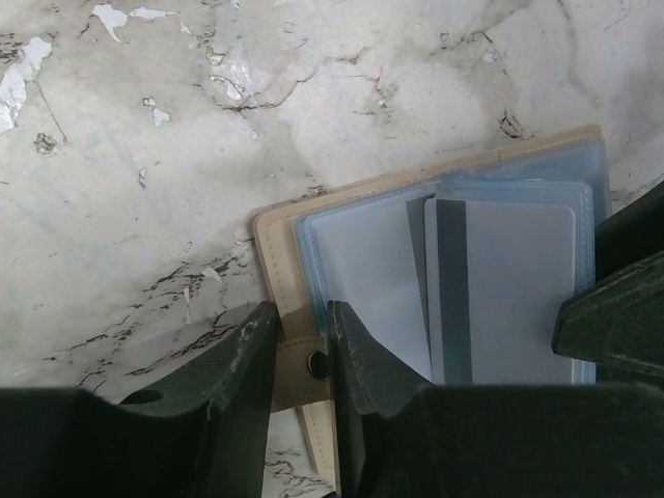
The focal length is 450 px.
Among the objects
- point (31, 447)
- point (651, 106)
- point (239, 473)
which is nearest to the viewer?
point (31, 447)

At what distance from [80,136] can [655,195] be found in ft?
0.546

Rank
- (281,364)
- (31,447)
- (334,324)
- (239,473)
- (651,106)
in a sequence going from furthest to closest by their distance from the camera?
(651,106), (281,364), (334,324), (239,473), (31,447)

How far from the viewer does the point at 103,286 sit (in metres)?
0.129

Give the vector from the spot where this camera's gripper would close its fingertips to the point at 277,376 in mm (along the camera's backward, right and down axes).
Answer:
(-2, -9, 22)

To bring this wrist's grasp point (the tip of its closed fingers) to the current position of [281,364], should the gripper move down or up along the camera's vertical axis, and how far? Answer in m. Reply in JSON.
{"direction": "down", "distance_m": 0.018}

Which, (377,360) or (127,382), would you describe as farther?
(127,382)

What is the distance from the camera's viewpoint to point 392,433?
0.143 feet

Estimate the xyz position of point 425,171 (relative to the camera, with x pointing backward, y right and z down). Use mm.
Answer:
(-168, 35, -29)

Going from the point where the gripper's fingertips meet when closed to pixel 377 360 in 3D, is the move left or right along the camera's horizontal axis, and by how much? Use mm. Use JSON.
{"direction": "right", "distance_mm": 19}

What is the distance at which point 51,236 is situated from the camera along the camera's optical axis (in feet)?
0.399

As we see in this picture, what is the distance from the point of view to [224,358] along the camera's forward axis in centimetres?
9.4

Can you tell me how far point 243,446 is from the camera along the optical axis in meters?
0.090

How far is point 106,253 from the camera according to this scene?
12.8 cm

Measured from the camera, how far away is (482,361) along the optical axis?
6.12 inches

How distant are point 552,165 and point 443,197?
0.206ft

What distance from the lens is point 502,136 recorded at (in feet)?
0.603

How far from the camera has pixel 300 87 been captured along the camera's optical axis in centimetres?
14.5

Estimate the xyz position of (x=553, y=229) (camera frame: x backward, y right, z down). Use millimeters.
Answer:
(-128, 63, -5)

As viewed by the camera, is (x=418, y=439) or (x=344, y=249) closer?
(x=418, y=439)

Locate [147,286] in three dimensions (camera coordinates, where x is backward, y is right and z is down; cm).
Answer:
(-13.4, -5.6, 1.1)

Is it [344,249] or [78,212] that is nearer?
[78,212]

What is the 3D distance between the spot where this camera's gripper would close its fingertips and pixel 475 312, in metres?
0.058

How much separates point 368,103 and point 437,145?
0.033 metres

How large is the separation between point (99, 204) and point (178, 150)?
2.7 centimetres

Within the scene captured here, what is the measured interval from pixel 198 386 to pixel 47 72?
9.5 cm

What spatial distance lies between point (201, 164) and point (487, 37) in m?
0.120
